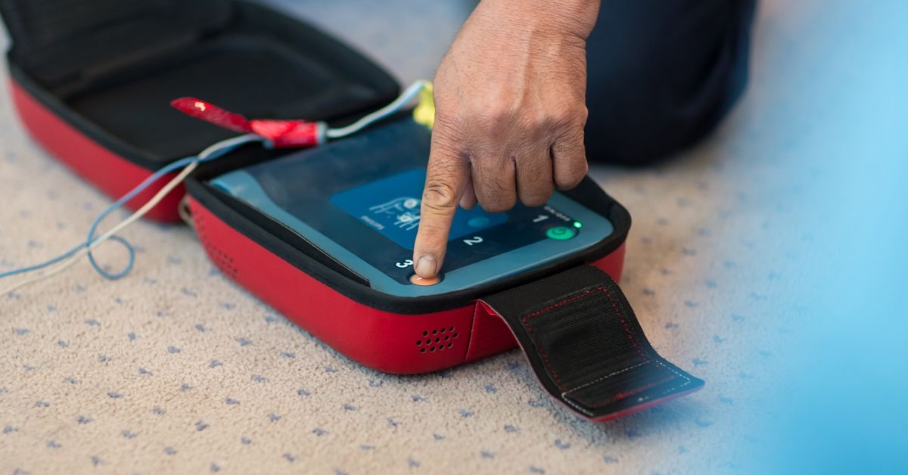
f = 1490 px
Ignore everything else; how wide is the velcro strap at (589, 345), in centimeters?

6.4 centimetres.

